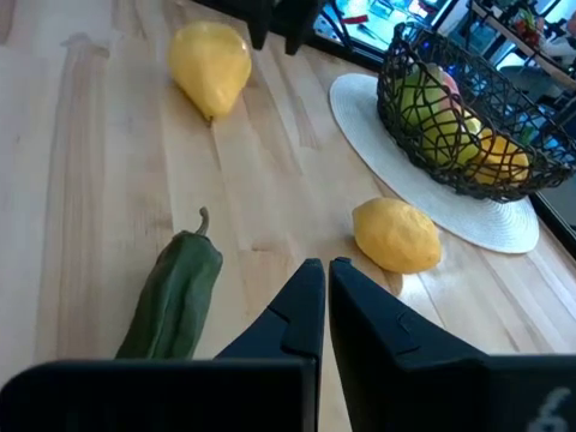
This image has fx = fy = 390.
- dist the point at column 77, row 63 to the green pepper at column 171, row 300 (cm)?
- 24.8 cm.
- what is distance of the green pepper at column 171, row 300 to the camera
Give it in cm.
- 19.0 cm.
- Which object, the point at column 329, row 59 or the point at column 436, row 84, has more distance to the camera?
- The point at column 329, row 59.
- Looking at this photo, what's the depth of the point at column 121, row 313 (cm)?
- 20.6 cm.
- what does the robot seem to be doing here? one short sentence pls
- It seems to be picking up or sorting produce on a wooden table.
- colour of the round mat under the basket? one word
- White
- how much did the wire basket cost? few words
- Can't tell from the photo.
